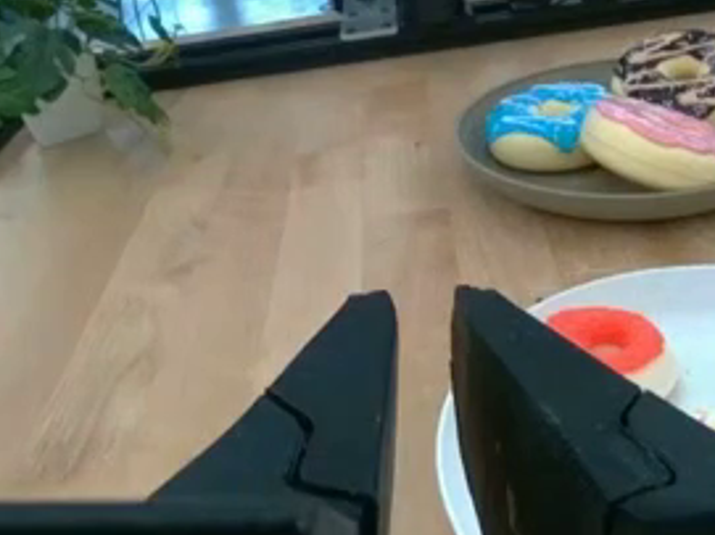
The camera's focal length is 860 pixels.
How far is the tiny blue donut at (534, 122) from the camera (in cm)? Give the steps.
Real size ≈ 5.5 cm
Opposite edges: (486, 126), (581, 126)
Size in the image = 581 − 486 = 95 px
Distance from the camera = focal length × real size / size in the image = 860 × 5.5 / 95 = 49.8 cm
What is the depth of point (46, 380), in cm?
42.2
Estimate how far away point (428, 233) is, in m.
0.48
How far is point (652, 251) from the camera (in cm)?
42.6
